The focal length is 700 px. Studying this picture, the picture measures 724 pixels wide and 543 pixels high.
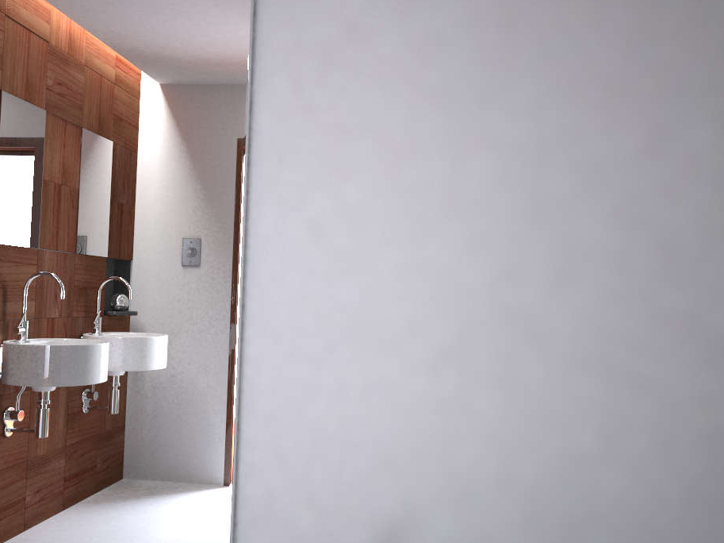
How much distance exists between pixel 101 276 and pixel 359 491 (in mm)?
713

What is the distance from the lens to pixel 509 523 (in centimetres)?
141

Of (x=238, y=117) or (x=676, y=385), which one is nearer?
(x=676, y=385)

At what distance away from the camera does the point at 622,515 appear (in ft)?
4.53

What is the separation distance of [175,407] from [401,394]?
0.48 m

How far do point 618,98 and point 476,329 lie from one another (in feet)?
1.79

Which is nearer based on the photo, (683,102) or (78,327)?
(683,102)

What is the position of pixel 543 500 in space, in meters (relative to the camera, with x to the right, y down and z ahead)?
(0.36, 0.46, 1.40)

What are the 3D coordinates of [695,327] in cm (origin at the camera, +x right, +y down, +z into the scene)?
(66, 11, 138)

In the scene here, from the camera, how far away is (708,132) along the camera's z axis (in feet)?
4.55

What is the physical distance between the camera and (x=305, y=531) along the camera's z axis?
1462mm

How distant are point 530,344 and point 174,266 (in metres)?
0.76

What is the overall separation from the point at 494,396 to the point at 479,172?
0.46 metres

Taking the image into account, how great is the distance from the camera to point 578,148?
1420mm

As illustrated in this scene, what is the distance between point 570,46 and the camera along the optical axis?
143 cm

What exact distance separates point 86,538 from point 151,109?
92cm

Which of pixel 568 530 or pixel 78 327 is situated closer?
pixel 568 530

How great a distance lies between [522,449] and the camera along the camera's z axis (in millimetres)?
1410

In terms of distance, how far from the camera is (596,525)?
4.55 feet

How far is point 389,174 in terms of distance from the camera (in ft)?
4.82

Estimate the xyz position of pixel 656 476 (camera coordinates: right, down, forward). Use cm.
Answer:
(58, 40, 137)
